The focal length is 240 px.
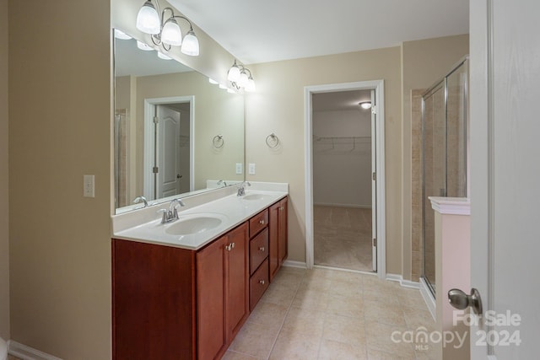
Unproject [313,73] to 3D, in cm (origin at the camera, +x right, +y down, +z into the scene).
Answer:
(49, -120, 276)

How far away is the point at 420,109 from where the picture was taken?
7.79ft

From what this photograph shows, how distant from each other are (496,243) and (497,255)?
0.08ft

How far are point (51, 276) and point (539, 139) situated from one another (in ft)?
7.22

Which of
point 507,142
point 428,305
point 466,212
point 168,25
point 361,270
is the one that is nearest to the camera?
point 507,142

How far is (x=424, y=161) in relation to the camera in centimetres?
235

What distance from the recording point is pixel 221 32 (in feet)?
7.42

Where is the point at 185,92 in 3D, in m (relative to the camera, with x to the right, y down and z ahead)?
(-0.72, -0.74, 2.06)

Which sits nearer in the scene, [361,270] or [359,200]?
[361,270]

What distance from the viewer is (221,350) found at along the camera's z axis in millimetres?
1456

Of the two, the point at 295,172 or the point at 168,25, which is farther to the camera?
the point at 295,172

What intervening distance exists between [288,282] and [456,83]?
2257mm

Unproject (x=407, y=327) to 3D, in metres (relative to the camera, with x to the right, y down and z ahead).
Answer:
(1.04, 1.12, 1.85)

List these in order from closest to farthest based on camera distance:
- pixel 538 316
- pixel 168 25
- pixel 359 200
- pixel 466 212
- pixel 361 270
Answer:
pixel 538 316, pixel 466 212, pixel 168 25, pixel 361 270, pixel 359 200

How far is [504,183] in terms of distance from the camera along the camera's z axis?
19.1 inches

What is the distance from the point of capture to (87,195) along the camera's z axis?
4.62 feet

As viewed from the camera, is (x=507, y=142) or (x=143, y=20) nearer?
(x=507, y=142)

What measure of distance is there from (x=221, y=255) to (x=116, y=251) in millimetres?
573

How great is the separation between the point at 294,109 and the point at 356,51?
0.87 metres

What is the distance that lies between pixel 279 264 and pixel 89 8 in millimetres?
2479

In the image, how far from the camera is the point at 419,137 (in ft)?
7.85

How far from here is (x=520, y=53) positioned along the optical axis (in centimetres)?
42

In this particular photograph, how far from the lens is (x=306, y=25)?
6.99ft
